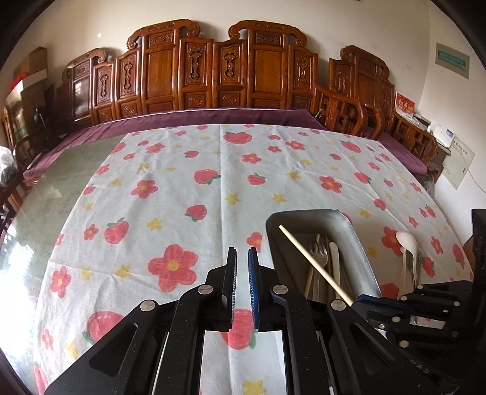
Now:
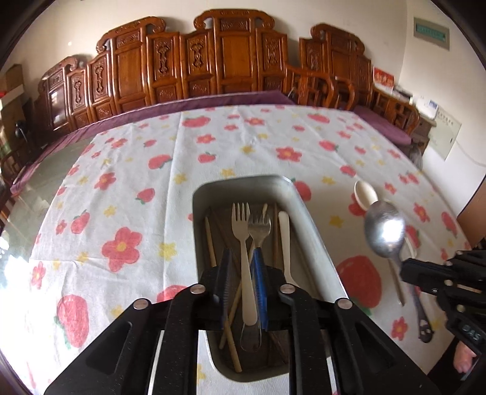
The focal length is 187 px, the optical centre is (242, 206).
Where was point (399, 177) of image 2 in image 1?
[420, 210]
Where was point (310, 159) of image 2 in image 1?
[349, 190]
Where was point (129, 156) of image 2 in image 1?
[169, 164]
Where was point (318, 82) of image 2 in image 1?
[347, 106]
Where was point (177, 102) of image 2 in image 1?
[206, 111]
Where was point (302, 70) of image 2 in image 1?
[331, 92]
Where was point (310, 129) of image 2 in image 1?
[345, 159]
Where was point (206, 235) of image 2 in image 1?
hidden
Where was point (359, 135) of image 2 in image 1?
[386, 167]
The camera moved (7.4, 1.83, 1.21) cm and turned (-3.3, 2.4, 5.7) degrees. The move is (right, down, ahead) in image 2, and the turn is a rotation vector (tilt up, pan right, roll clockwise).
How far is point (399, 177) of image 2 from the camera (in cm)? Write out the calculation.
Same point in image 1: (420, 210)
Lens distortion: too large to triangulate
Depth by eye ≈ 33.9 cm
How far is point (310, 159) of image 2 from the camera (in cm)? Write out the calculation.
Same point in image 1: (349, 190)
Lens distortion: too large to triangulate
Depth by eye ≈ 35.5 cm
